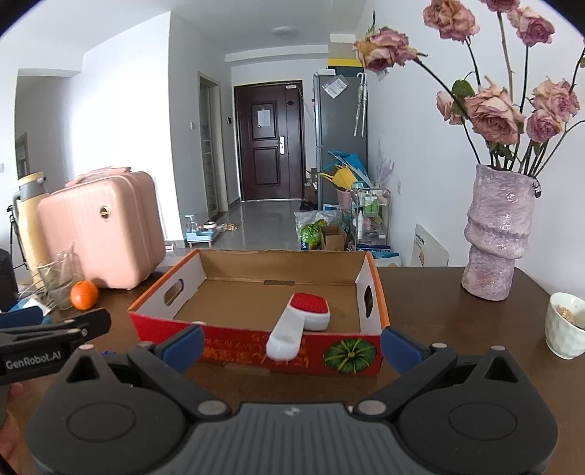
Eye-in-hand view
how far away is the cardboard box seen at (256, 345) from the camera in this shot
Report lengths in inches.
It's about 11.3 in away.
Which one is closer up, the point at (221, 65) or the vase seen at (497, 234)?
The vase seen at (497, 234).
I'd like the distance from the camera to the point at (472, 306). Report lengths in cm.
Somewhere near 40.0 cm.
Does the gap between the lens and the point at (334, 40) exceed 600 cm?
Nope
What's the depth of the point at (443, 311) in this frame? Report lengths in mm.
The depth is 398 mm.
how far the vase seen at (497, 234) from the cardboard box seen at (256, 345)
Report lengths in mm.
406 mm
